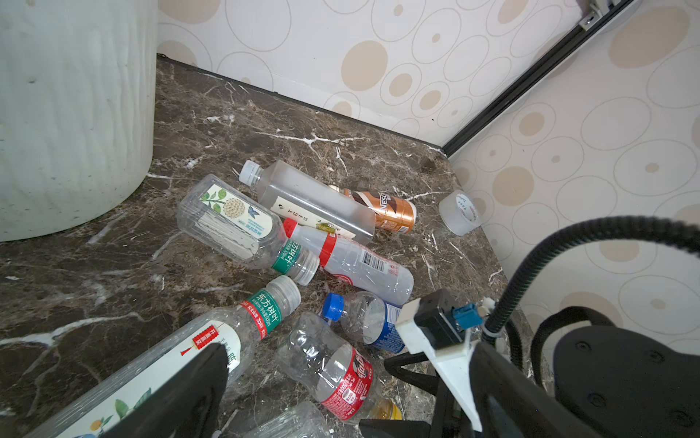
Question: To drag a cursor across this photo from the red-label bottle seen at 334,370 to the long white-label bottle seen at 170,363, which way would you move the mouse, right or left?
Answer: Left

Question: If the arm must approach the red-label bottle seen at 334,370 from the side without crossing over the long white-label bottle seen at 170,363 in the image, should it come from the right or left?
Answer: Right

